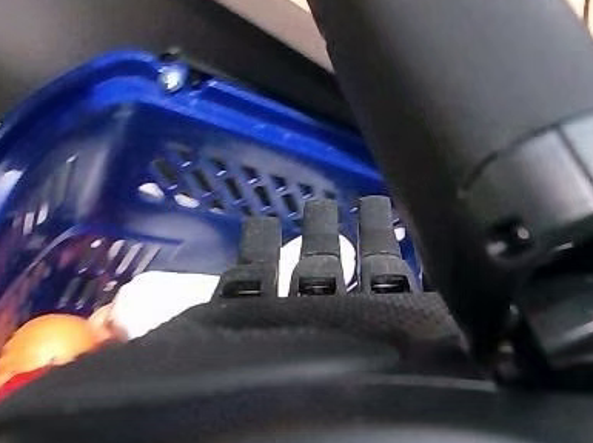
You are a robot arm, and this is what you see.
So how much further back is pixel (99,291) than the basket @ (80,174), then? Tell me briefly. -> 11.8 cm, approximately.
